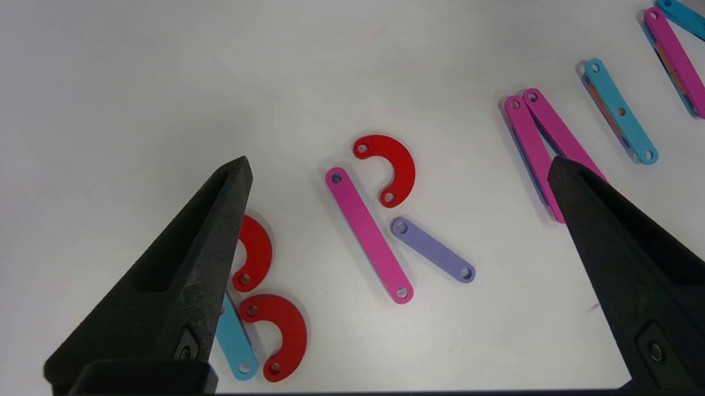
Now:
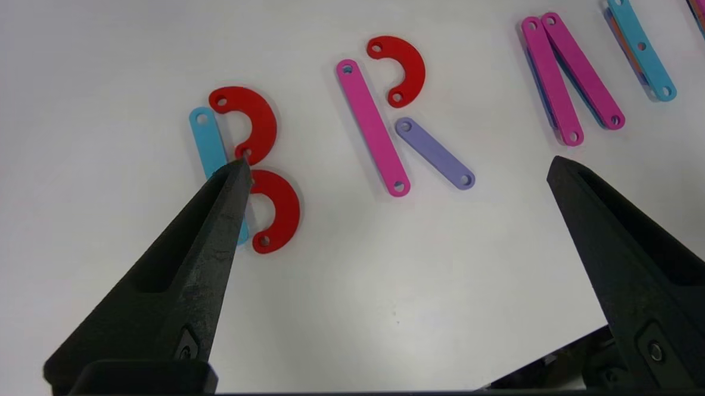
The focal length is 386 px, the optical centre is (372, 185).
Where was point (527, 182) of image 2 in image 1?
[526, 266]
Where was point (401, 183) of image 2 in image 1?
[403, 288]
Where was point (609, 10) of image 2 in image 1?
[586, 77]
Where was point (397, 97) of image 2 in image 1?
[389, 197]
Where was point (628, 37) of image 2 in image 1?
[608, 105]
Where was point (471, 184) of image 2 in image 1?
[472, 277]
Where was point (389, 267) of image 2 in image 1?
[401, 374]
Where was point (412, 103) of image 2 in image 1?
[404, 201]
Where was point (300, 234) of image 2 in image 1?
[308, 357]
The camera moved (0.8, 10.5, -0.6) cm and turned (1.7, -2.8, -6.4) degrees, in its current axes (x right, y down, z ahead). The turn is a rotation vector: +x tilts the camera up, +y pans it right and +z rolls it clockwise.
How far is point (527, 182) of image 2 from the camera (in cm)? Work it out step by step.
Same point in image 1: (526, 266)
Lens distortion: small
Without the rotation = (526, 266) rotated by (-1.7, 2.8, 6.4) degrees = (539, 298)
Shift in y = 298 − 182 = 116 px
Pixels from centre = 298 − 185 = 113 px
Depth = (focal length × move down − pixels from centre × move ahead) / shift = (386 × 10.5 − 113 × (-0.6)) / 116 = (4053 − (-67.8)) / 116 = 4120.8 / 116 = 35.5 cm
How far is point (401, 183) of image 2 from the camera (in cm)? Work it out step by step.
Same point in image 1: (403, 288)
Lens distortion: small
Without the rotation = (403, 288) rotated by (-1.7, 2.8, 6.4) degrees = (410, 305)
Shift in y = 305 − 183 = 122 px
Pixels from centre = 305 − 185 = 120 px
Depth = (focal length × move down − pixels from centre × move ahead) / shift = (386 × 10.5 − 120 × (-0.6)) / 122 = (4053 − (-72)) / 122 = 4125 / 122 = 33.8 cm
